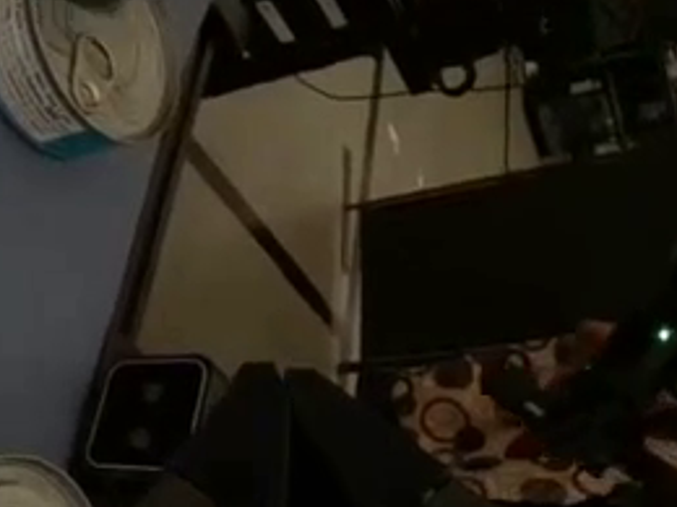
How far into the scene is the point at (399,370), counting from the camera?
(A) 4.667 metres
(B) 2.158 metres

(B)

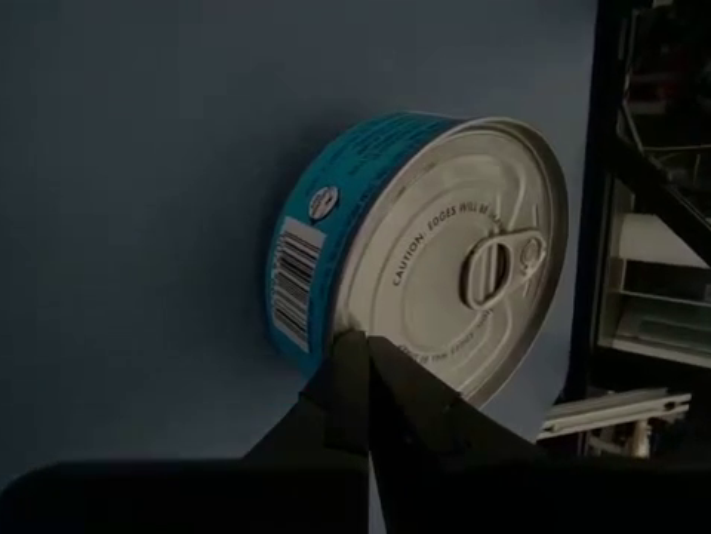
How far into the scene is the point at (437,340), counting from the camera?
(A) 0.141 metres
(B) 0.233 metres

(A)

